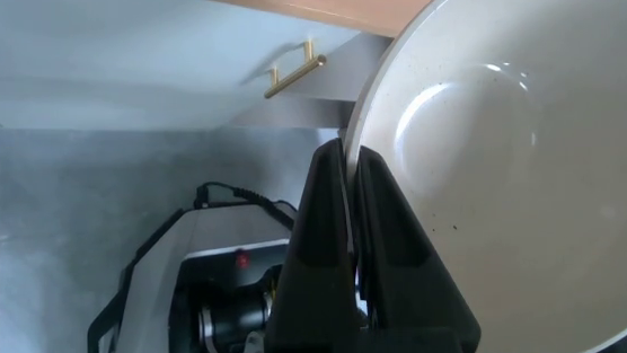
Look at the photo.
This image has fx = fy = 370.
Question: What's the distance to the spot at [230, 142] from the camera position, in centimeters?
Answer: roughly 97.3 cm

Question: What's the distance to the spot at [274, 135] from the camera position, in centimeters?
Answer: roughly 103.7 cm

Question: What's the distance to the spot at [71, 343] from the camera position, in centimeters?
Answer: roughly 84.5 cm

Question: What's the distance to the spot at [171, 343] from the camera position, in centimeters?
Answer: roughly 75.2 cm

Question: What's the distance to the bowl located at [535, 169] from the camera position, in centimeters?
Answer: roughly 16.8 cm

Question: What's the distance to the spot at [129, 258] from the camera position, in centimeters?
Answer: roughly 88.1 cm

